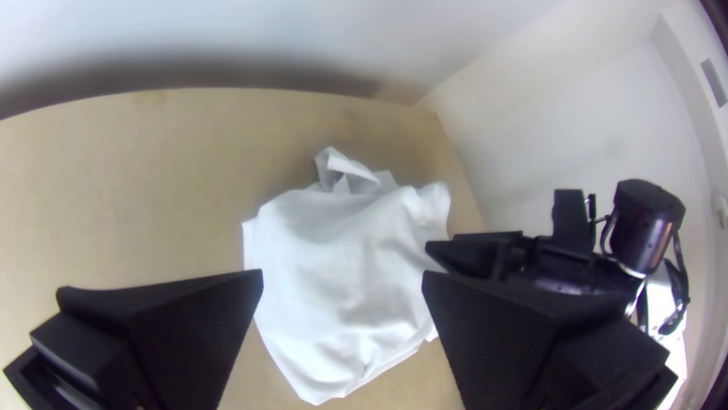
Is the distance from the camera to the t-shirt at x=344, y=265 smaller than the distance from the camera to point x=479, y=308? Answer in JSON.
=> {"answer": false}
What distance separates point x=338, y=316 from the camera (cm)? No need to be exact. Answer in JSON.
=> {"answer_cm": 25}
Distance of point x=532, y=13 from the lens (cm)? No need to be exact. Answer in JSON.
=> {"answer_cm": 57}
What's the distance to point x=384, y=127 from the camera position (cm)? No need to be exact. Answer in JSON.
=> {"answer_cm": 49}
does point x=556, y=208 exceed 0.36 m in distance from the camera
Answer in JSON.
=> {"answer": false}
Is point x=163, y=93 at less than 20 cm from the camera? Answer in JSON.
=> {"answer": false}
